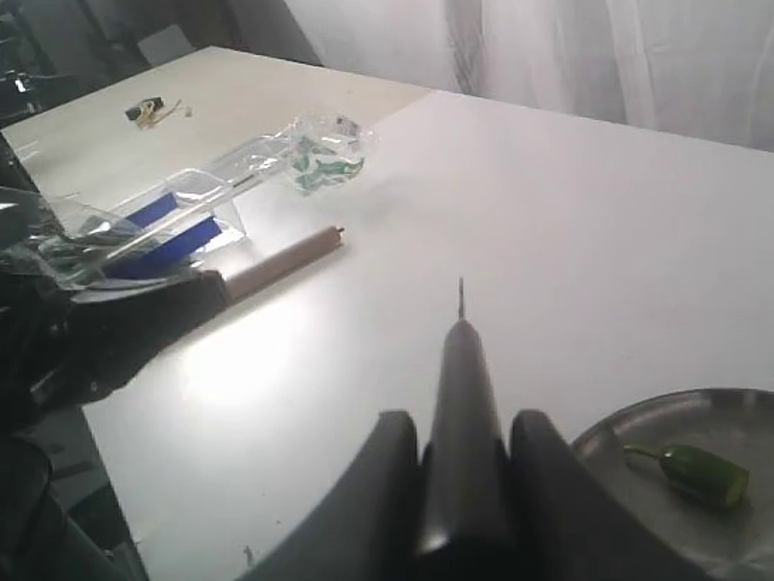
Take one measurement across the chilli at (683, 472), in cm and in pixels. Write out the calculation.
True size ≈ 2.9 cm
Edges: (676, 488), (696, 448)
Size in the image = √((696 − 676)² + (488 − 448)²) = 45 px
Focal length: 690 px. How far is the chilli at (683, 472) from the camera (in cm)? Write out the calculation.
Depth = focal length × true size / size in the image = 690 × 2.9 / 45 = 44.5 cm
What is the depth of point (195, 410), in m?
0.713
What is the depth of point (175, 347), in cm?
82.3
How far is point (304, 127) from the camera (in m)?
1.097
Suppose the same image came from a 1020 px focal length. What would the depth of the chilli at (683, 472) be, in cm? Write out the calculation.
Depth = focal length × true size / size in the image = 1020 × 2.9 / 45 = 65.7 cm
